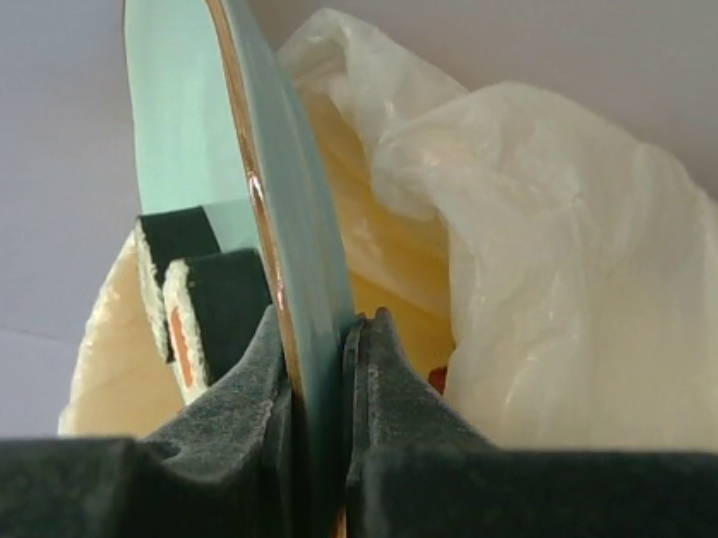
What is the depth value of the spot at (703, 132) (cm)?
Around 31 cm.

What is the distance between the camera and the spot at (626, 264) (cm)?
Around 21 cm.

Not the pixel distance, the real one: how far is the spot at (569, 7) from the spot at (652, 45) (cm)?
Around 4 cm.

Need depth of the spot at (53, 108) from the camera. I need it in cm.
Around 31 cm.

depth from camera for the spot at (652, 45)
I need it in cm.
Around 25 cm.

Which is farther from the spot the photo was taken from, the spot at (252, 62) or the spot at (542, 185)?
The spot at (542, 185).

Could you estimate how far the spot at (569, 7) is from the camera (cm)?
Around 24 cm.

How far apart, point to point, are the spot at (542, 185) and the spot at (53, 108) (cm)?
Around 24 cm.

